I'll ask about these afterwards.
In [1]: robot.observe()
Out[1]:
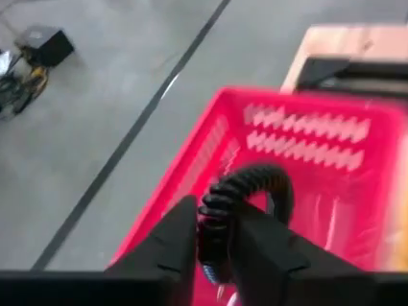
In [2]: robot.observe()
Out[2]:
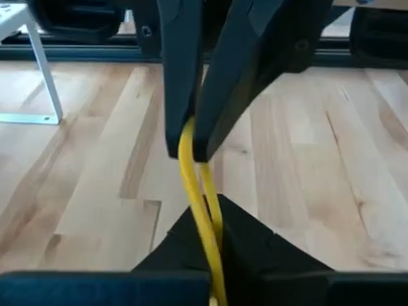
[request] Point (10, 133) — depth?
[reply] 0.36 meters.
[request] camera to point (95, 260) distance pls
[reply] 0.24 meters.
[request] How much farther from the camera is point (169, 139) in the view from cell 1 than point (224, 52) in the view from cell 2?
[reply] 1.58 meters.
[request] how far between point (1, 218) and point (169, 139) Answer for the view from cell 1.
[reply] 1.06 meters.
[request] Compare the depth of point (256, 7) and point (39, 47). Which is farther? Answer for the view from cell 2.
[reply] Point (39, 47).
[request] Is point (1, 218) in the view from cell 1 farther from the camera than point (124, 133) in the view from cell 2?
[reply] Yep.
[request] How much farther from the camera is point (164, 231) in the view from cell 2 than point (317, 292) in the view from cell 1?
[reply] 0.21 meters.
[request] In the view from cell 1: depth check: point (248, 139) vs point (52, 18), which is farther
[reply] Point (52, 18).
